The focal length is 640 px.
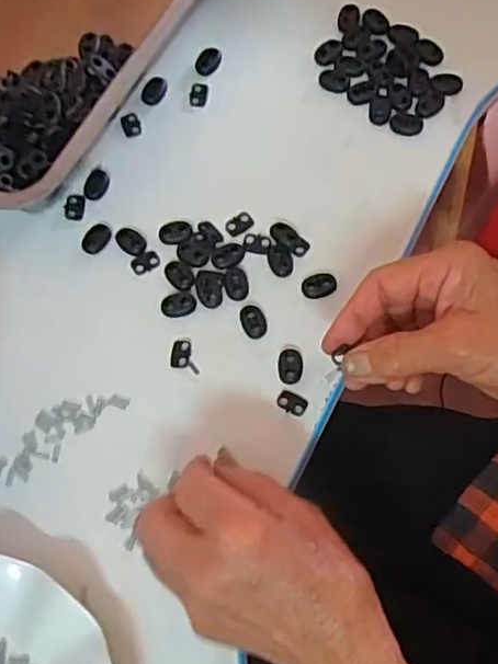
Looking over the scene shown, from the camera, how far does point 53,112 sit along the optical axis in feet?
1.411

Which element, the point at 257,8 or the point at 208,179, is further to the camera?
the point at 257,8

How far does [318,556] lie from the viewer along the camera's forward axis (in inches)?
10.85

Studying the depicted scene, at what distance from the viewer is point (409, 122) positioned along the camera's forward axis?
0.452 m

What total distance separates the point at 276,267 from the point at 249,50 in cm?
17.3

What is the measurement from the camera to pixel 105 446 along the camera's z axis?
38.3 centimetres

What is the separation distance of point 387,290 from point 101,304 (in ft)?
0.610

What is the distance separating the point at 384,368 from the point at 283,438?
0.084 metres

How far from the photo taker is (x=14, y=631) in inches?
13.32

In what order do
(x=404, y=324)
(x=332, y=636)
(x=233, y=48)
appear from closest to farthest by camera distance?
(x=332, y=636)
(x=404, y=324)
(x=233, y=48)

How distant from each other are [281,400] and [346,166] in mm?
167

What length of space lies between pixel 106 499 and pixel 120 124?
0.260 meters

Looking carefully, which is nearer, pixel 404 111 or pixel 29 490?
pixel 29 490

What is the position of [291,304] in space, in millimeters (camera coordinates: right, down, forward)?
(27, -16, 407)

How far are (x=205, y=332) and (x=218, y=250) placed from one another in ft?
0.183

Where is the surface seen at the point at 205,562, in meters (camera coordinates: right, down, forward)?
(-0.019, 0.101, 0.270)

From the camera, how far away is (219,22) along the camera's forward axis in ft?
1.622

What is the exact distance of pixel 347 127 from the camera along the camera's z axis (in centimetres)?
45.7

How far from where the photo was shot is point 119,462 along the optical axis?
377mm

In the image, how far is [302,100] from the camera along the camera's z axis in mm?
474

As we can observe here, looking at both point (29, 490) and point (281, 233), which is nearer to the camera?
point (29, 490)

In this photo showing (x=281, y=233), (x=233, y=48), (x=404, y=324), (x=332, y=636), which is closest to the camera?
(x=332, y=636)

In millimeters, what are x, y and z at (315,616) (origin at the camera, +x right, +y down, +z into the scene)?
(29, 124, 265)
